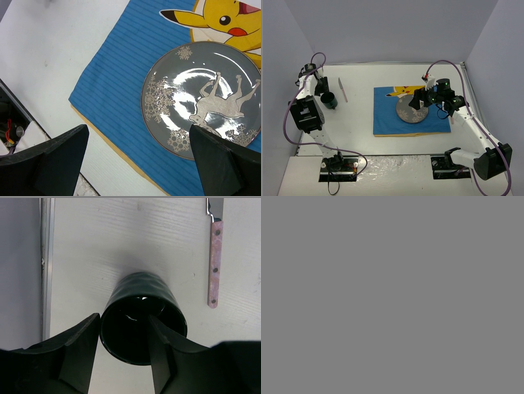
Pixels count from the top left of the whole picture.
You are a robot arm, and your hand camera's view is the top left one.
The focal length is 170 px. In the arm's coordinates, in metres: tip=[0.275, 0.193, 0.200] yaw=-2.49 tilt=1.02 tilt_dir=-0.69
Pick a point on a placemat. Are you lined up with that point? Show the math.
Placemat: pixel (118, 78)
Going straight down, the gripper lands at: (173, 126)
Gap right in the picture: about -0.121 m
Gap up in the picture: about 0.106 m
Picture right, in the arm's axes = (cos(yaw), sin(yaw)) = (cos(-2.49), sin(-2.49)) = (-0.795, -0.606)
Picture up, in the arm's axes = (-sin(yaw), cos(yaw)) = (0.606, -0.795)
Move = gap right * picture right + gap up * picture up = -0.121 * (-0.795, -0.606) + 0.106 * (0.606, -0.795) = (0.160, -0.011) m
Target = tip + move = (0.275, 0.193) + (0.160, -0.011) = (0.435, 0.182) m
Distance to move = sqrt(0.160^2 + (-0.011)^2) = 0.160 m
Lined up (within 0.02 m)? 0.160 >= 0.02, so no
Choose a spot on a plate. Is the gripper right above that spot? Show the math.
Plate: pixel (174, 74)
Going straight down, the gripper lands at: (173, 126)
Gap right in the picture: about 0.005 m
Gap up in the picture: about 0.099 m
Picture right, in the arm's axes = (cos(yaw), sin(yaw)) = (cos(-2.49), sin(-2.49)) = (-0.795, -0.606)
Picture up, in the arm's axes = (-sin(yaw), cos(yaw)) = (0.606, -0.795)
Move = gap right * picture right + gap up * picture up = 0.005 * (-0.795, -0.606) + 0.099 * (0.606, -0.795) = (0.056, -0.082) m
Target = tip + move = (0.275, 0.193) + (0.056, -0.082) = (0.331, 0.111) m
Distance to move = sqrt(0.056^2 + (-0.082)^2) = 0.099 m
Lined up (within 0.02 m)? 0.099 >= 0.02, so no
